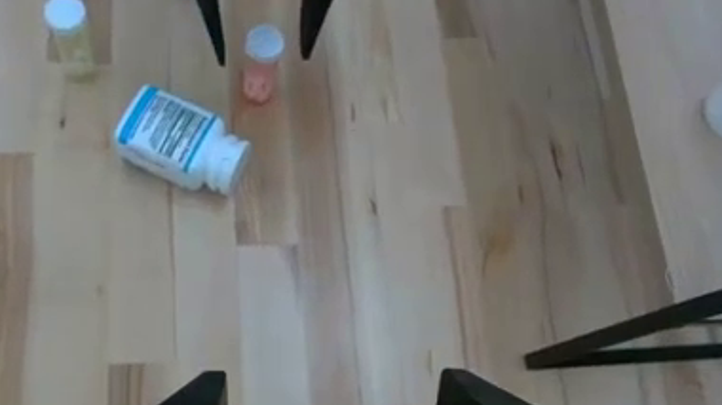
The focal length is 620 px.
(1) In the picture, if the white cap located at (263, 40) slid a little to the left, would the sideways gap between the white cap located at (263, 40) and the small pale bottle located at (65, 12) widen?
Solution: No.
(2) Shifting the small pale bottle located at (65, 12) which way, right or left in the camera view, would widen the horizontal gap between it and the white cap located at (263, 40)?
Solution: Left.
